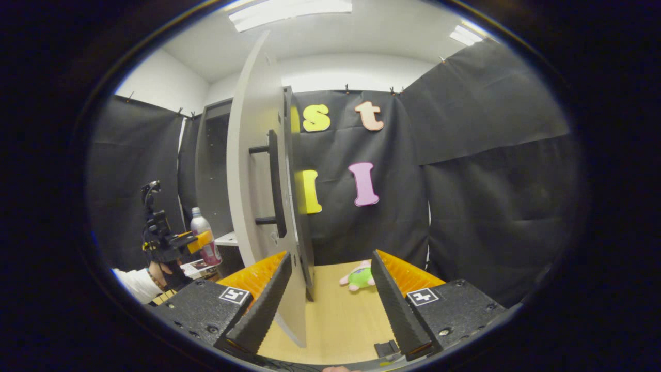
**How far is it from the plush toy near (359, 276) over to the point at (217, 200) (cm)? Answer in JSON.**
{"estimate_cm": 68.8}

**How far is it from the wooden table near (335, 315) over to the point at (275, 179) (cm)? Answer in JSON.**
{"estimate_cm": 59.3}

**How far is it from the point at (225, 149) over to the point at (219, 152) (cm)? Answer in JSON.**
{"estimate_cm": 6.1}

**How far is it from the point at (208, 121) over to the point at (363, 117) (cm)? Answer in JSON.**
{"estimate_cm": 94.4}

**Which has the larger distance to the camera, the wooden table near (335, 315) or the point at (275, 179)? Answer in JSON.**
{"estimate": "wooden table near (335, 315)"}

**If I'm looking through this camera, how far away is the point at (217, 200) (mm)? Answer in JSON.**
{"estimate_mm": 561}

